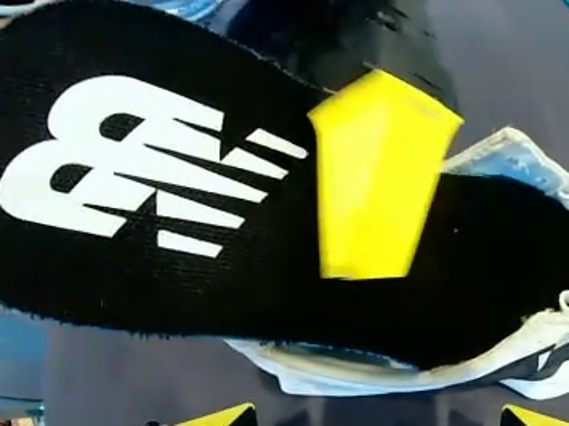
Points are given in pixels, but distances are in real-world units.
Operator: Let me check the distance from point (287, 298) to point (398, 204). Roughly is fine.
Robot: 1 in
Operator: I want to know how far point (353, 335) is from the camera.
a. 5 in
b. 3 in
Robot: b
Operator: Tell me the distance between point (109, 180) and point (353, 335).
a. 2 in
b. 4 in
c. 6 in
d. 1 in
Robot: a
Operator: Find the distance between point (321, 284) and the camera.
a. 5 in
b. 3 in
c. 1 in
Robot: b
